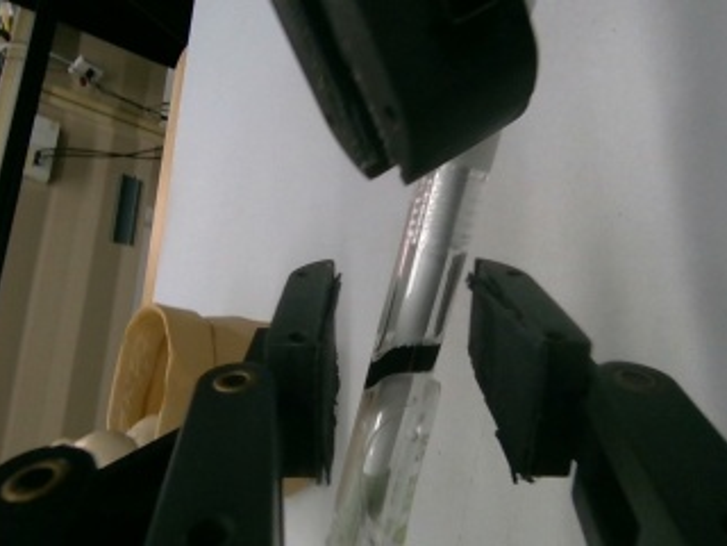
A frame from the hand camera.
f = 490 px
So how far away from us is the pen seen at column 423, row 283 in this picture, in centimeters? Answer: Around 8.5 cm.
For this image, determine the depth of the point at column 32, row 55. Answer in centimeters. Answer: About 125.0 cm.
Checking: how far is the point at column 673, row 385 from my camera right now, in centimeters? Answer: Roughly 6.9 cm from the viewpoint.
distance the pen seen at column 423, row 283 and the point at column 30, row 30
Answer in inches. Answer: Estimated: 62.9 in.
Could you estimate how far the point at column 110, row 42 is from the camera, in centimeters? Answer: Maybe 136.0 cm.
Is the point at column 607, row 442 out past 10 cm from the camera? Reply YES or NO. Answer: NO.
